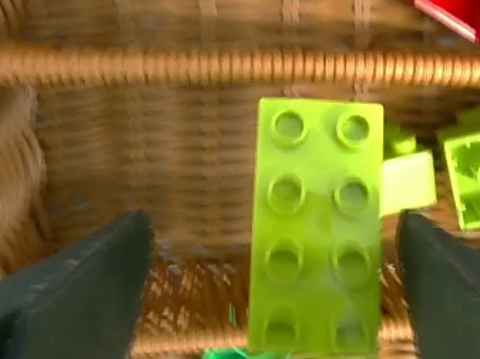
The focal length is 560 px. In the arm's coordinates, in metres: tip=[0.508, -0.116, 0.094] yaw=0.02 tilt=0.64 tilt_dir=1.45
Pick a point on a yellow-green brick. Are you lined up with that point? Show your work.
Yellow-green brick: at (318, 225)
Spot straight below the gripper: (272, 223)
Gap right in the image ≈ 0.010 m
Gap up in the image ≈ 0.006 m
Image right, in the arm's axes = (cos(yaw), sin(yaw)) = (cos(0.02), sin(0.02)) = (1.000, 0.020)
Image up, in the arm's axes = (-sin(yaw), cos(yaw)) = (-0.020, 1.000)
Move = gap right × image right + gap up × image up = 0.010 × (1.000, 0.020) + 0.006 × (-0.020, 1.000) = (0.010, 0.006) m
Goal = tip + move = (0.508, -0.116) + (0.010, 0.006) = (0.518, -0.110) m
Distance to move = √(0.010² + 0.006²) = 0.012 m
Lined up (within 0.02 m)? 0.012 < 0.02, so yes
